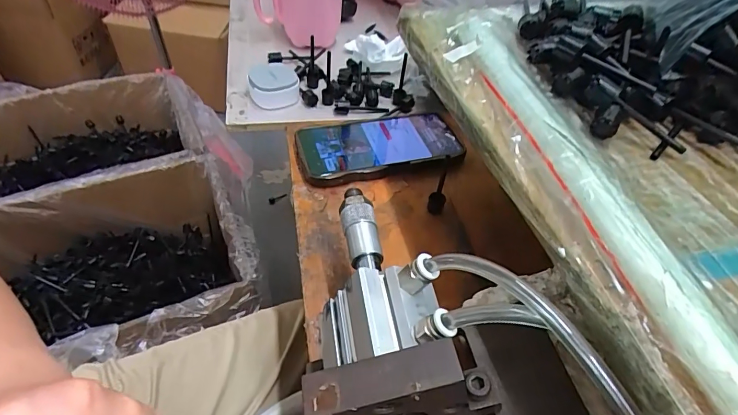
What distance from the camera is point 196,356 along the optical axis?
0.446 meters

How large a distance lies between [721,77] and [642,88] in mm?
62

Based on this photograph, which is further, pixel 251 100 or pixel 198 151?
pixel 198 151

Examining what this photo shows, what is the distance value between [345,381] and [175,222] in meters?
0.765

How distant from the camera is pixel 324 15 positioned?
22.86 inches

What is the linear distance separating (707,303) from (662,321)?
0.056 ft

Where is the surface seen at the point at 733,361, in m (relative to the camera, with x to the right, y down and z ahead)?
(0.121, 0.051, 0.140)

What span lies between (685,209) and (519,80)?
0.375 feet

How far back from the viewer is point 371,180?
40.5 cm

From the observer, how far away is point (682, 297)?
15.7 centimetres

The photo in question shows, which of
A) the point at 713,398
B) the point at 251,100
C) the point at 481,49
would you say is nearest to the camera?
the point at 713,398

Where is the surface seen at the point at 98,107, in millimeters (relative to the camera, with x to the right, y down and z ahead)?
(-620, -228, 964)

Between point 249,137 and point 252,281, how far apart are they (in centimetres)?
75.4

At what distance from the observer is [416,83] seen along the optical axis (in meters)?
0.489

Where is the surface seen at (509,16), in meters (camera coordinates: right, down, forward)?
(0.109, -0.148, 0.327)

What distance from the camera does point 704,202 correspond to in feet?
0.721

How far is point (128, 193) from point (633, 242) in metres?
0.827

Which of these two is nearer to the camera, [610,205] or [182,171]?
[610,205]

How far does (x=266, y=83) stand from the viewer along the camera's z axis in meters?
0.462

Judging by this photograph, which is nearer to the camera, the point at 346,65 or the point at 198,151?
the point at 346,65

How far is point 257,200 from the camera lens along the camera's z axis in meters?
1.351

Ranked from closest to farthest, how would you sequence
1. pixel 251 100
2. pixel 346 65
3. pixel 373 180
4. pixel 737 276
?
pixel 737 276 < pixel 373 180 < pixel 251 100 < pixel 346 65

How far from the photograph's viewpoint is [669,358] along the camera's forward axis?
15.3cm
